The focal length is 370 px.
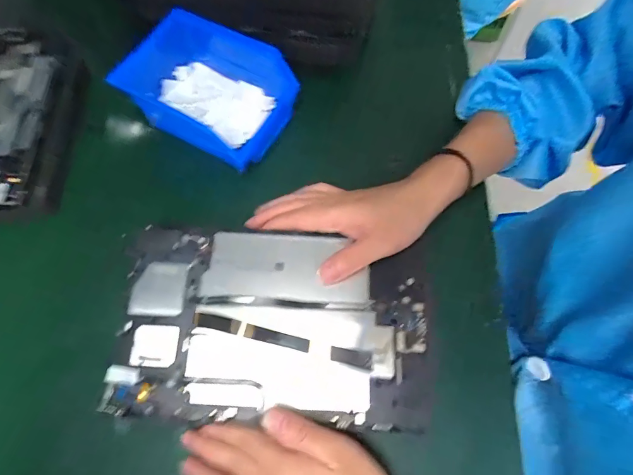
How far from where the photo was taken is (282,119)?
386 mm

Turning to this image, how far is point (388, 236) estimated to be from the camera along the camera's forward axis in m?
0.284

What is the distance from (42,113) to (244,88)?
8.64 inches

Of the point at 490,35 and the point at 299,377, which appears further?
the point at 490,35

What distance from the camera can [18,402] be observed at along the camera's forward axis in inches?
17.55

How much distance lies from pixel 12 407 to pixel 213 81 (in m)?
0.451

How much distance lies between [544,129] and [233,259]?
277 mm

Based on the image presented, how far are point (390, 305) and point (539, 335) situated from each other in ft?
0.418

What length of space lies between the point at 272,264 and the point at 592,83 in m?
0.293

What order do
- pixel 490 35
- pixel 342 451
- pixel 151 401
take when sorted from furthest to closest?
pixel 490 35 > pixel 151 401 > pixel 342 451

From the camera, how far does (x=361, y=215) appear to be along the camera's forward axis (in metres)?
0.288

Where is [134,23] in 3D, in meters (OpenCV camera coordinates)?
(-0.194, -0.229, 0.399)

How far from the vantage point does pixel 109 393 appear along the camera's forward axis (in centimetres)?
27.2

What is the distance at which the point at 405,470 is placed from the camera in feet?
0.940

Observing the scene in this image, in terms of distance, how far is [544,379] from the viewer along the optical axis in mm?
303

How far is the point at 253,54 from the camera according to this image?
35.9 cm

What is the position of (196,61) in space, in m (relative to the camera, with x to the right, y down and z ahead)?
(-0.132, -0.195, 0.413)

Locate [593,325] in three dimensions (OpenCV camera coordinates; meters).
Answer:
(0.195, 0.062, 0.263)

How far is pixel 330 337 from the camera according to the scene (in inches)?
11.44

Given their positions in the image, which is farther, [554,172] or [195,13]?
[195,13]

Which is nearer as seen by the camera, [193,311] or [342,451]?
[342,451]

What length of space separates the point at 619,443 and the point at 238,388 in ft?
0.813

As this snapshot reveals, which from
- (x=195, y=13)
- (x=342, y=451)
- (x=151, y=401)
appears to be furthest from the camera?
(x=195, y=13)
